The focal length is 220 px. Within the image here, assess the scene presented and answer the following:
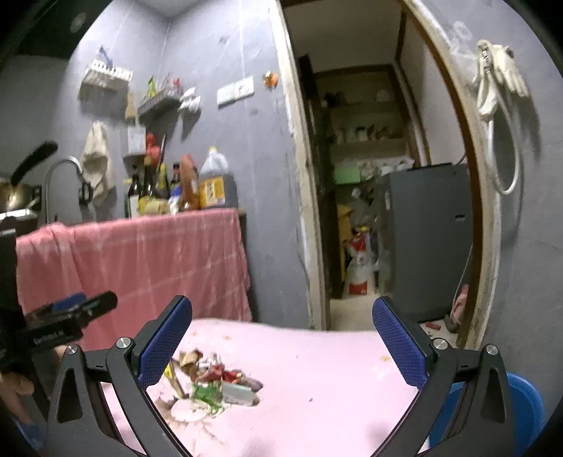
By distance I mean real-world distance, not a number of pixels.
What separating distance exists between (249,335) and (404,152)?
78.53 inches

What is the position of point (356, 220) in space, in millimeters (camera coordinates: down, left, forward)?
(-108, -614, 1637)

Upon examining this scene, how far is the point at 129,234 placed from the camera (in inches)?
13.63

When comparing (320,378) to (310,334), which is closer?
(320,378)

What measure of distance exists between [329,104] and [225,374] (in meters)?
2.21

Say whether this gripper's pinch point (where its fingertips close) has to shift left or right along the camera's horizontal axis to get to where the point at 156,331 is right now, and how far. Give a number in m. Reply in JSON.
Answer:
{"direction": "left", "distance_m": 0.052}

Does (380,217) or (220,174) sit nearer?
(220,174)

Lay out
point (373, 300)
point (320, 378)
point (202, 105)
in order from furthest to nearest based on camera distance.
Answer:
point (373, 300)
point (202, 105)
point (320, 378)

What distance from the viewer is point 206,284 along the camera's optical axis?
0.56 m

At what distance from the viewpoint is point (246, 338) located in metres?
0.36

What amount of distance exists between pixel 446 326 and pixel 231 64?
1.72 meters

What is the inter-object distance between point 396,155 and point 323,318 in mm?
1643

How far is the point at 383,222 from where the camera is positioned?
1209 millimetres

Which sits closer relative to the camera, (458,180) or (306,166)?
(306,166)

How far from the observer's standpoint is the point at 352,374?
23.0cm

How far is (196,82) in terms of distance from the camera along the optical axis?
0.80 m

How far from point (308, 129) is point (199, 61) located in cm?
70.9

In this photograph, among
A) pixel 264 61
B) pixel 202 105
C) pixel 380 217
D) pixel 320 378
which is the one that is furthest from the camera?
pixel 380 217

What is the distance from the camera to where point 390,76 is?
57.98 inches

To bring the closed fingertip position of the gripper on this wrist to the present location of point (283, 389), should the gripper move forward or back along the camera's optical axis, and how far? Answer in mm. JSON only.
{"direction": "forward", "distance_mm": 96}

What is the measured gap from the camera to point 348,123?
70.41 inches

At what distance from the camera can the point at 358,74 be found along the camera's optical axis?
163.6 cm

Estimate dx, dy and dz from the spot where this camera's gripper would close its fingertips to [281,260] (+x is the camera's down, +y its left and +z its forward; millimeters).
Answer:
(60, -9, 655)

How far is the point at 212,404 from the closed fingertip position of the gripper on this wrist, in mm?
182

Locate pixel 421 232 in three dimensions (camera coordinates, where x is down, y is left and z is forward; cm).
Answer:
(-1.0, -71.0, 90.9)

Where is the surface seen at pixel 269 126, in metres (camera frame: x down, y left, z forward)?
(-0.399, 0.034, 0.729)

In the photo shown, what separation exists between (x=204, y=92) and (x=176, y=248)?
76.6 centimetres
